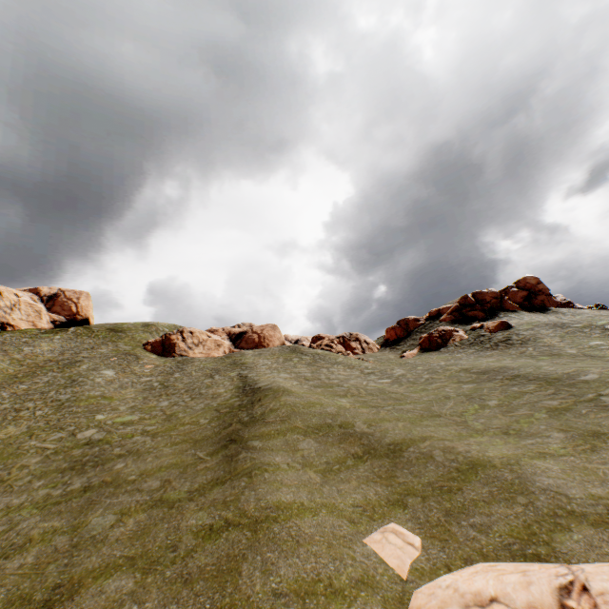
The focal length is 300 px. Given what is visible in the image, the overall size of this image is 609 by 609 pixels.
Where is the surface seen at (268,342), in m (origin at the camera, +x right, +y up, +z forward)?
(-6.38, -6.72, 54.41)

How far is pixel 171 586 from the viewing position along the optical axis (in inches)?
306

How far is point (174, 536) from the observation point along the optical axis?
32.0 feet

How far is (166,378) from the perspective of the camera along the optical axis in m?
37.0

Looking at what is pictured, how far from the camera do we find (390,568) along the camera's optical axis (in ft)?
25.4

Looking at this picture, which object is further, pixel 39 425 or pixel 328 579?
pixel 39 425

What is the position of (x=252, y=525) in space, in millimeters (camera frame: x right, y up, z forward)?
(-1593, -6794, 9352)

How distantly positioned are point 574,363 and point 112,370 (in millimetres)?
47991

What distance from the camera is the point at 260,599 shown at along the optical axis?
6895 mm

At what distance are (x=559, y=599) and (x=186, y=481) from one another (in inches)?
501

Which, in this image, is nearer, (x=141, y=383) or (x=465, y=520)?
(x=465, y=520)

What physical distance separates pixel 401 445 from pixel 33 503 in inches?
668

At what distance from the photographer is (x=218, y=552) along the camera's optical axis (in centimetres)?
859

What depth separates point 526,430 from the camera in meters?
14.6

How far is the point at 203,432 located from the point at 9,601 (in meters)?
11.1

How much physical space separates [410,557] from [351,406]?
1226 centimetres

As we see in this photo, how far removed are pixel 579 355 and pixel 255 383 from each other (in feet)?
94.5

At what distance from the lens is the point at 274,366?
3638cm

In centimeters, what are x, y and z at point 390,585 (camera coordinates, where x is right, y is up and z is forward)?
(204, -667, 722)

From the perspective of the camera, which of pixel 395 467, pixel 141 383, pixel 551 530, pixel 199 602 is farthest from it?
pixel 141 383

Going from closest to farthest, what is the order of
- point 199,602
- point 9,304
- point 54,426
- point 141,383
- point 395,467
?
point 199,602 → point 395,467 → point 54,426 → point 141,383 → point 9,304

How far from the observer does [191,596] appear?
738 centimetres
